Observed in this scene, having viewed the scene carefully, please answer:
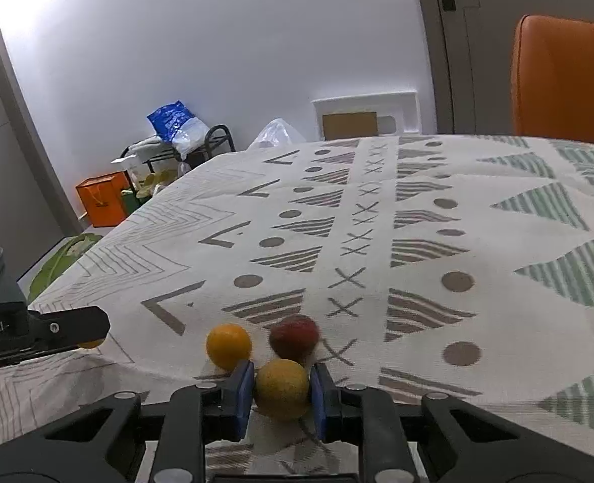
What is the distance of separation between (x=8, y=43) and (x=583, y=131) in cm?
290.6

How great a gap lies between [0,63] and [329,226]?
8.754 ft

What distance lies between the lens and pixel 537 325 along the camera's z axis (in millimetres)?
158

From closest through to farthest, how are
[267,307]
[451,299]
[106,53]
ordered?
1. [451,299]
2. [267,307]
3. [106,53]

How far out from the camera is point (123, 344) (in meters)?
0.214

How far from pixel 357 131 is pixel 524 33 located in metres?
1.111

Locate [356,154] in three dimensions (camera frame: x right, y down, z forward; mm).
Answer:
(63, -94, 395)

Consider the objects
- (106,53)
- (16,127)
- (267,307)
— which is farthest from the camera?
(16,127)

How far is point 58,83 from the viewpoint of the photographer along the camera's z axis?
195.2cm

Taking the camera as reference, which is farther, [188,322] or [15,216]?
[15,216]

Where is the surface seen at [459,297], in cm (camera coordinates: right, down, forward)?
(8.7, 2.8, 18.8)

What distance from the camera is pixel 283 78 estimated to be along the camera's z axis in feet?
5.262

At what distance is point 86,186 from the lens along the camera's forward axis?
220.4cm

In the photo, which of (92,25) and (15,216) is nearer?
(92,25)

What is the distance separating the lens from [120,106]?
1.937 meters

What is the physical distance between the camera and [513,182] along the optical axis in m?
0.279

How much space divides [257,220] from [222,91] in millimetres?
1624

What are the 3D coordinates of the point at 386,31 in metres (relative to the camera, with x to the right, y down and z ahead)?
(0.369, -0.870, 1.347)

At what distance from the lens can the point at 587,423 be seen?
4.25 inches

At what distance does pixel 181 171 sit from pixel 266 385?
1880 mm

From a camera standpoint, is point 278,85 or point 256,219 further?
point 278,85

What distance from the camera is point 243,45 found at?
1564 millimetres

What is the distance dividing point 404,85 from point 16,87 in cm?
234.5
